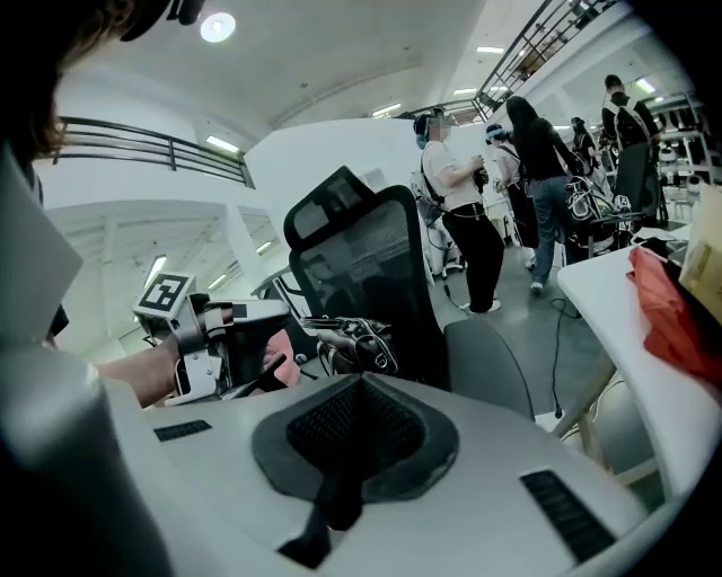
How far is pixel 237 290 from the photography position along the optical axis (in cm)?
439.2

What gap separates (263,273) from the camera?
2.063m

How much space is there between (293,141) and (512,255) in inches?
147.91

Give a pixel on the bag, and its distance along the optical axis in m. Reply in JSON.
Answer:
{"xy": [354, 343], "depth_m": 0.271}

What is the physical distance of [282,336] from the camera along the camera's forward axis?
4.014 feet

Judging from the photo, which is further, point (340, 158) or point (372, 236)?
point (340, 158)

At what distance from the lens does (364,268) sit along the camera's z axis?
49.4cm

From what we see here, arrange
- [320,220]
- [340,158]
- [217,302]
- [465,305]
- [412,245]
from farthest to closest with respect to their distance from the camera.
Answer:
[340,158] > [465,305] > [320,220] > [412,245] > [217,302]

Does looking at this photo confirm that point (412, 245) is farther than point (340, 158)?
No

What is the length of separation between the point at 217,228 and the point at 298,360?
2.622m

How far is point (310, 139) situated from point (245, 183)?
141.4cm

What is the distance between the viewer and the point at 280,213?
8.293 feet

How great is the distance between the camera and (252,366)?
0.592 feet

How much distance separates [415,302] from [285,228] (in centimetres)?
47.0

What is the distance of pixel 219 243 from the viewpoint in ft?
9.316

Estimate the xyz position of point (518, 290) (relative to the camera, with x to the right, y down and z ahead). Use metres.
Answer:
(1.449, 0.010, 1.265)

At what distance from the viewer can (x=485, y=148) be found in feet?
6.446

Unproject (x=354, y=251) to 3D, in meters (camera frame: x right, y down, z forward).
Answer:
(-0.024, -0.112, 0.504)
